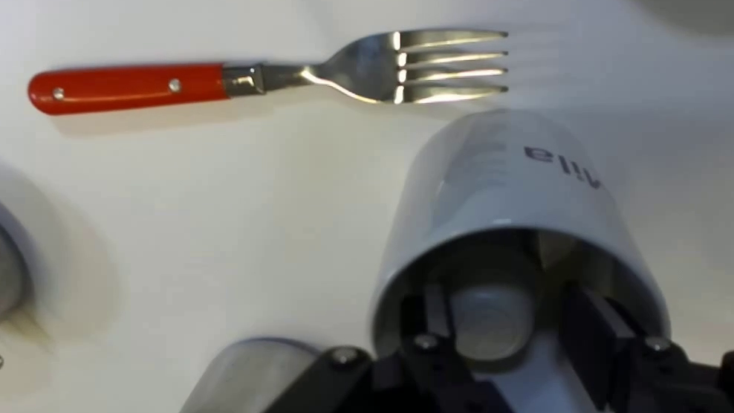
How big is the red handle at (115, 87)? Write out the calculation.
Actual size ≈ 8.0 cm
Opposite edges: (29, 95), (221, 79)
Size in the image = √((221 − 29)² + (95 − 79)²) = 193 px
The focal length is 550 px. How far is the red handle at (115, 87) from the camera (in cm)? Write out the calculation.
Distance = focal length × actual size / size in the image = 550 × 8.0 / 193 = 22.8 cm
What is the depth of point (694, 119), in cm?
20.9
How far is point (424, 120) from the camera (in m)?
0.221
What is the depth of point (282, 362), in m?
0.271
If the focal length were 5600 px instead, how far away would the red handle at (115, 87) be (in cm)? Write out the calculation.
Distance = focal length × actual size / size in the image = 5600 × 8.0 / 193 = 232.1 cm
